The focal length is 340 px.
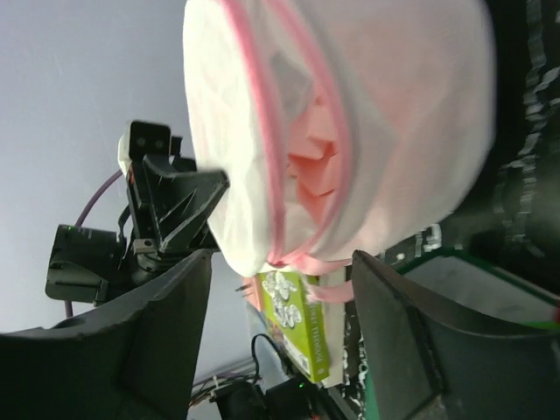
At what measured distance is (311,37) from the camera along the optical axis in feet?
0.427

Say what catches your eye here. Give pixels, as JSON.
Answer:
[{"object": "bra", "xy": [308, 149]}]

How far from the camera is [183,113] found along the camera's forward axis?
0.586 metres

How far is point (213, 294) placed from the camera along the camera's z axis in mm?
783

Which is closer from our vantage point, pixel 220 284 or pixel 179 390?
pixel 179 390

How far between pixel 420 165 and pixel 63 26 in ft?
1.785

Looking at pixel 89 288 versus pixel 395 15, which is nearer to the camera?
pixel 395 15

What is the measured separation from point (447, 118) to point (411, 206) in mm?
46

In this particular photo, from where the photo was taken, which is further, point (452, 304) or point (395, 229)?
point (395, 229)

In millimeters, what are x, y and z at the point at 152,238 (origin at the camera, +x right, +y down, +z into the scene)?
(-110, 21, 287)

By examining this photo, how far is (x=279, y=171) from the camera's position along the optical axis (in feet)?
0.483

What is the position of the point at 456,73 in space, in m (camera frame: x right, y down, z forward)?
(0.077, -0.062, 0.151)

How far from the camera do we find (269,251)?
17.3 centimetres

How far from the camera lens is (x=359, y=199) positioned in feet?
0.538

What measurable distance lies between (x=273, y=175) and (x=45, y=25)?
517 mm

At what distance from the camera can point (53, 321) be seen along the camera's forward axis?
25.30 inches

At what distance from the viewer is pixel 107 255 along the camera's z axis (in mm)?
329

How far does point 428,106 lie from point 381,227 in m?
0.064
